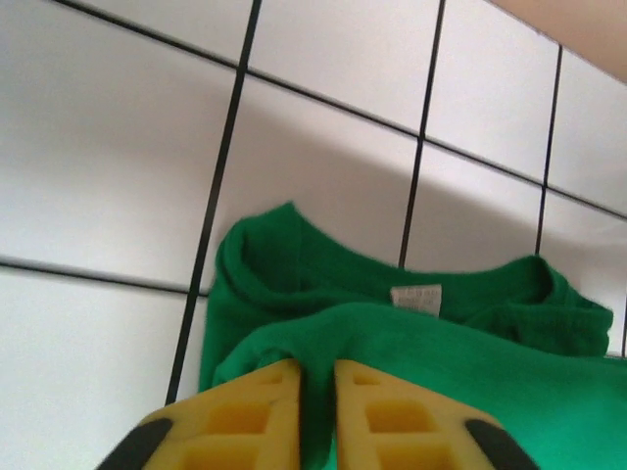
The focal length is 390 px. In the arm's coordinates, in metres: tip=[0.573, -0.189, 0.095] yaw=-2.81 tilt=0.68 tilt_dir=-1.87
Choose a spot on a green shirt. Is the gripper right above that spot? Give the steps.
Green shirt: pixel (460, 362)
Where the gripper would land: (241, 332)
Error right in the image ≈ 0.057 m
Error up in the image ≈ -0.005 m
Image right, in the arm's axes = (cos(yaw), sin(yaw)) = (cos(-2.81), sin(-2.81)) = (-0.946, -0.326)
Image up, in the arm's axes = (-sin(yaw), cos(yaw)) = (0.326, -0.946)
Move = error right · image right + error up · image up = 0.057 · (-0.946, -0.326) + (-0.005) · (0.326, -0.946) = (-0.056, -0.014) m
Goal = tip + move = (0.573, -0.189) + (-0.056, -0.014) = (0.517, -0.203) m
Length of the move = √((-0.056)² + (-0.014)²) = 0.058 m
Lined up (within 0.02 m)? 0.058 ≥ 0.02, so no
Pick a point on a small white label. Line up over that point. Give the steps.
Small white label: pixel (416, 299)
Where the gripper would land: (241, 332)
Error right in the image ≈ 0.091 m
Error up in the image ≈ 0.010 m
Image right, in the arm's axes = (cos(yaw), sin(yaw)) = (cos(-2.81), sin(-2.81)) = (-0.946, -0.326)
Image up, in the arm's axes = (-sin(yaw), cos(yaw)) = (0.326, -0.946)
Move = error right · image right + error up · image up = 0.091 · (-0.946, -0.326) + 0.010 · (0.326, -0.946) = (-0.083, -0.039) m
Goal = tip + move = (0.573, -0.189) + (-0.083, -0.039) = (0.490, -0.228) m
Length of the move = √((-0.083)² + (-0.039)²) = 0.092 m
Lined up to begin with (within 0.02 m)? 0.092 ≥ 0.02, so no
